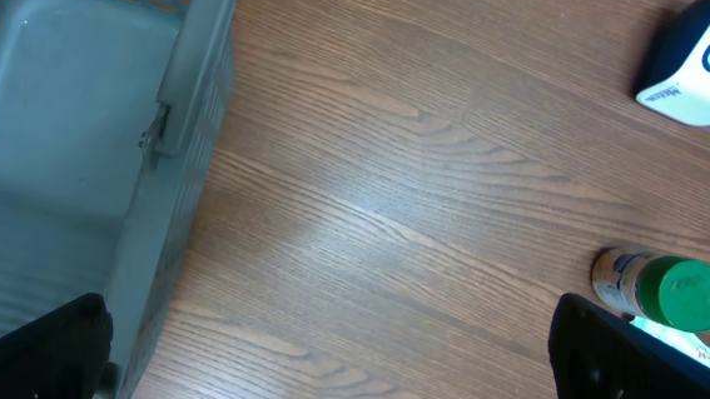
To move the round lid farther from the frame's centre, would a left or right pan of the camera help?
left

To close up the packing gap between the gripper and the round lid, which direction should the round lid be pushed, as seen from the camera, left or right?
left

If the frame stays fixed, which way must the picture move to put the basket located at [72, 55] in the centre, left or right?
right

